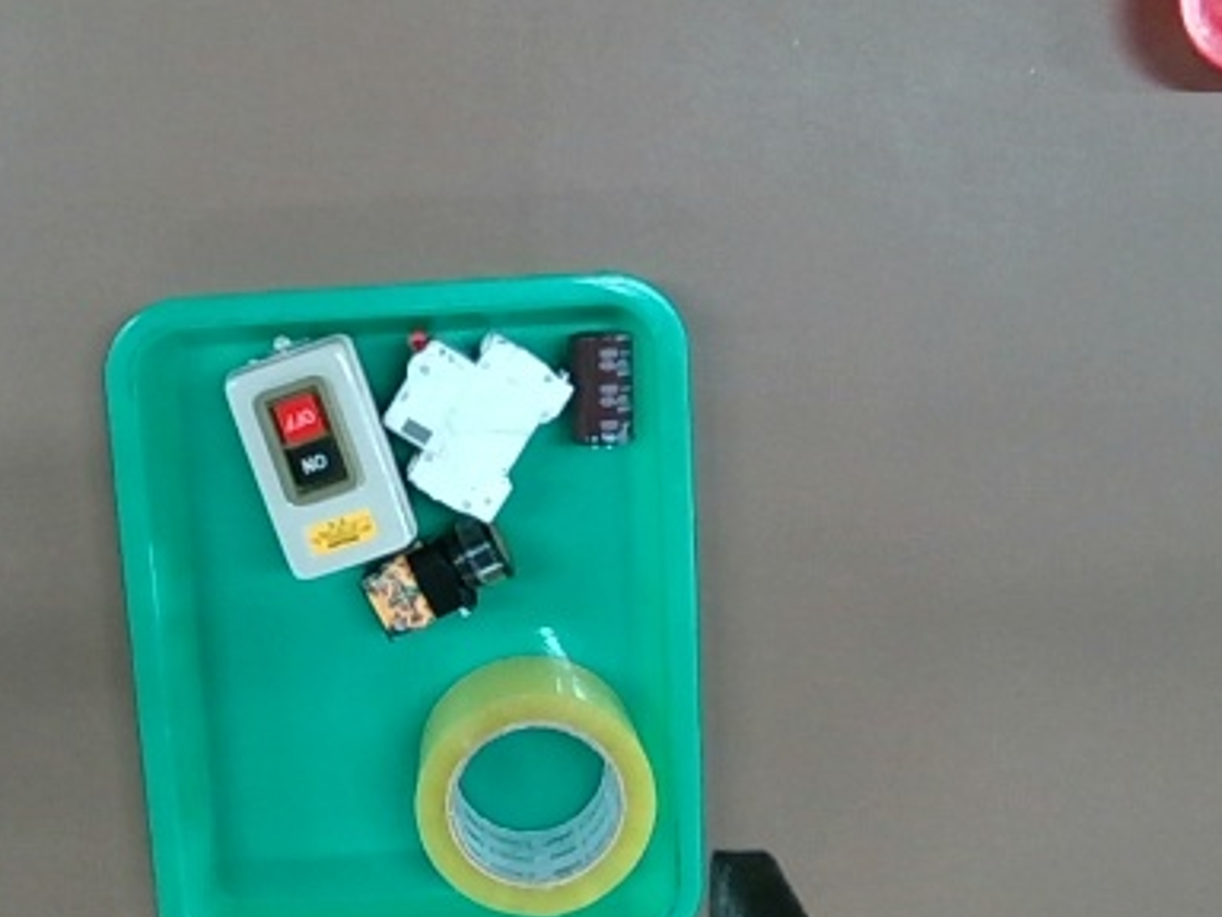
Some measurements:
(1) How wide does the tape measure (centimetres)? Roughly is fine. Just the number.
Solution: 11
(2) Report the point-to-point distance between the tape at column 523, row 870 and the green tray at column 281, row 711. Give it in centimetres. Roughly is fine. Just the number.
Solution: 14
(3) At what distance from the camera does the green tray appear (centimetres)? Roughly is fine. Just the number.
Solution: 61
